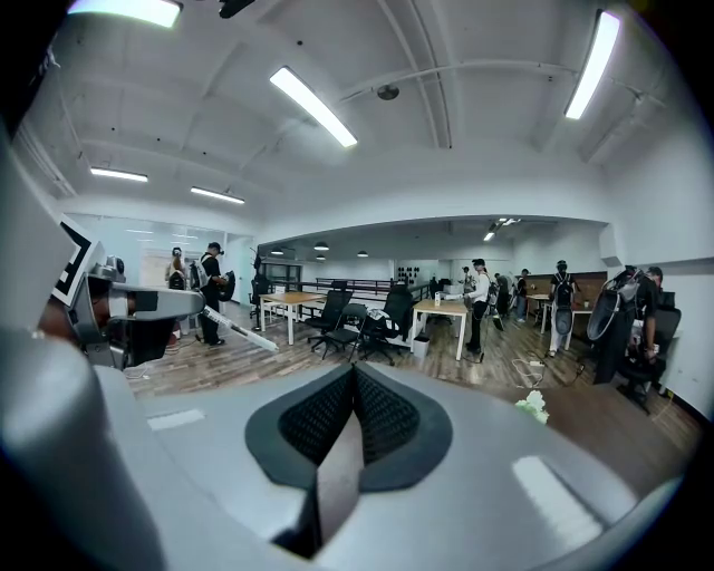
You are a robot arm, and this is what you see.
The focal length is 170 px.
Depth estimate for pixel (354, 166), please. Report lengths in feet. Approx. 10.7 ft
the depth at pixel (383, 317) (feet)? Approx. 8.7 ft
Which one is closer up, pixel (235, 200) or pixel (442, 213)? Pixel (442, 213)
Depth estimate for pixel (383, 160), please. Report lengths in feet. Approx. 9.6 ft
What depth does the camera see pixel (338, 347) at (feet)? Approx. 9.1 ft
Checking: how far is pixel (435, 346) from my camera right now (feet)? Approx. 9.3 ft
